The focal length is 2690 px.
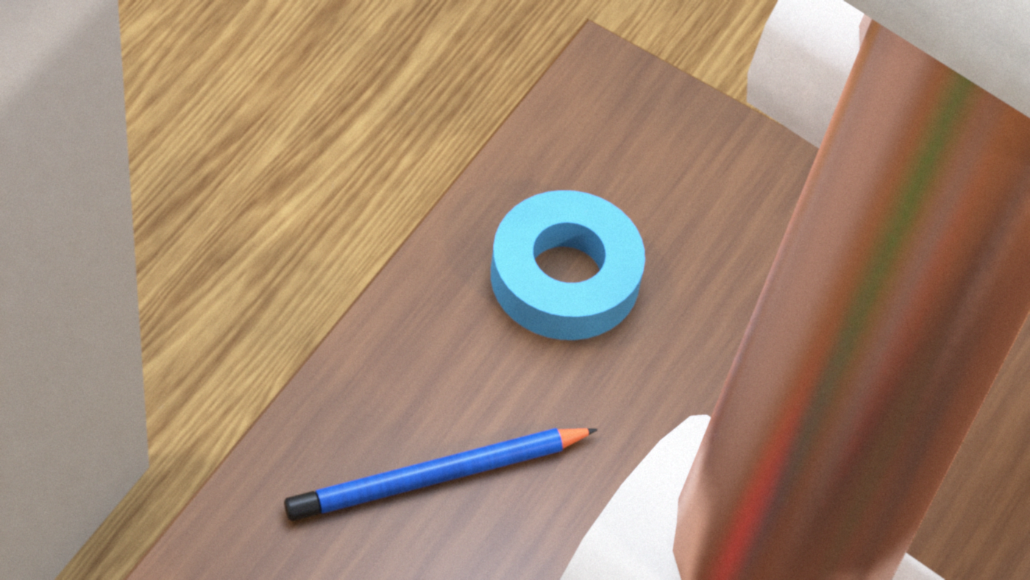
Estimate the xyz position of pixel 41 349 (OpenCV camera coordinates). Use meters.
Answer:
(-0.296, 0.037, 1.679)

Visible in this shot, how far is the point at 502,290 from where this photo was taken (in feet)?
3.826

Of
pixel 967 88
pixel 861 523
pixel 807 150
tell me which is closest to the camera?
pixel 967 88

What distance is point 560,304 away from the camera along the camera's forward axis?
1155 mm

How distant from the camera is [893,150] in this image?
2.429 feet

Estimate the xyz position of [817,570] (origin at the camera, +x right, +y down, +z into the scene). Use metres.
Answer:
(0.096, 0.089, 0.858)

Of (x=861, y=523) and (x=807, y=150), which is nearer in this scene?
(x=861, y=523)

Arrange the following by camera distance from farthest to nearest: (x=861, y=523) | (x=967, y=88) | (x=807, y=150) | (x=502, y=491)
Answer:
1. (x=807, y=150)
2. (x=502, y=491)
3. (x=861, y=523)
4. (x=967, y=88)

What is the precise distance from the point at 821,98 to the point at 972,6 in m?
0.223

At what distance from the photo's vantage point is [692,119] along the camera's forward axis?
4.068ft

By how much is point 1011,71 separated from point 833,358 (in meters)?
0.135

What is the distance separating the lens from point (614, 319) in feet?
3.831

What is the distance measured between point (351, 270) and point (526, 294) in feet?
3.044

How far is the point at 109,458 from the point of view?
6.180 feet

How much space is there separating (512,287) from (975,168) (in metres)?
0.448

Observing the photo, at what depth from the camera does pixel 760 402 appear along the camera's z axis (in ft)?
2.725

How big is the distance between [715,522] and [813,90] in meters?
0.151

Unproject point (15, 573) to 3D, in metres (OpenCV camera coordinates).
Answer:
(-0.342, 0.193, 1.836)

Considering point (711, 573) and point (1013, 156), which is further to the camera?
point (711, 573)

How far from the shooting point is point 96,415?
1.819 m

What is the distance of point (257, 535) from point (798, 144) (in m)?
0.319

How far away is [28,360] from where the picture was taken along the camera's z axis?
166.9 cm

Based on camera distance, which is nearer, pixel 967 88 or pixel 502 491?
pixel 967 88
